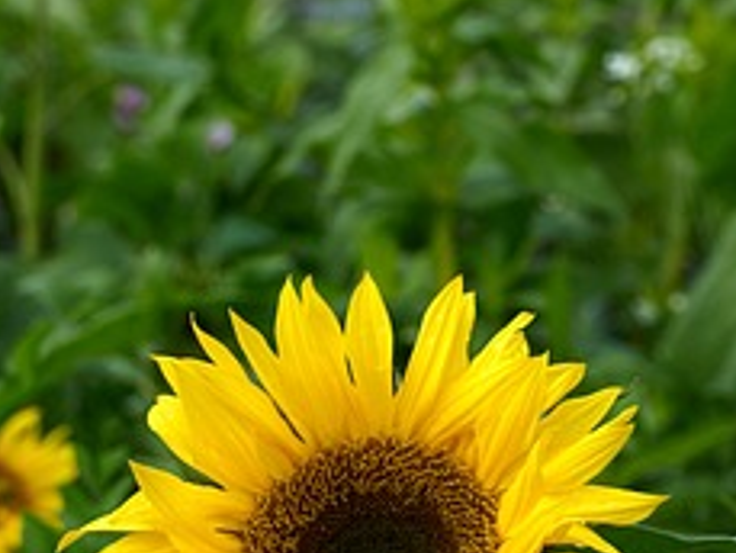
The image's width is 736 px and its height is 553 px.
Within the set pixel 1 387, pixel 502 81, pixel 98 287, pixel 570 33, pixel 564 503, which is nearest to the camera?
pixel 564 503

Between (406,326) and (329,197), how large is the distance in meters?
0.44

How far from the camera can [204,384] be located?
1.05m

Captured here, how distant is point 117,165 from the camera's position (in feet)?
7.20

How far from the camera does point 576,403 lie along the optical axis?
3.41 ft

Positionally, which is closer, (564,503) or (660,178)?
(564,503)

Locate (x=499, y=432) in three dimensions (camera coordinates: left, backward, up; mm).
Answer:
(-62, -1046, -74)

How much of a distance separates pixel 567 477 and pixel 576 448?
0.05ft

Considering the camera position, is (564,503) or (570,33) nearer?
(564,503)

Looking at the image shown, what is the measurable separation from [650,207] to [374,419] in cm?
190

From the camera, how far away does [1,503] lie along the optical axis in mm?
1835

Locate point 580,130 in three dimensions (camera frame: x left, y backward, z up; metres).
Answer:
(-0.26, -2.69, 0.18)

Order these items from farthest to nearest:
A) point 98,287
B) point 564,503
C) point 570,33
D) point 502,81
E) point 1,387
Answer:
point 570,33
point 502,81
point 98,287
point 1,387
point 564,503

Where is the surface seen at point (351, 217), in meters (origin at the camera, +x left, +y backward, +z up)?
(0.02, -2.29, 0.06)

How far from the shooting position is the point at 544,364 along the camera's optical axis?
3.40 ft

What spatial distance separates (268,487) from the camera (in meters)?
1.08

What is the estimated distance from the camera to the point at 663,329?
252 centimetres

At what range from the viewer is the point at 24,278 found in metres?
2.28

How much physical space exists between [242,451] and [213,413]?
1.0 inches

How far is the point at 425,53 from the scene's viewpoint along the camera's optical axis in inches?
86.6

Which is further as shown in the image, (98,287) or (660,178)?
(660,178)

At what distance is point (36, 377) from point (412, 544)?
0.69 metres

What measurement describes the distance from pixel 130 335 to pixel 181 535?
79 centimetres
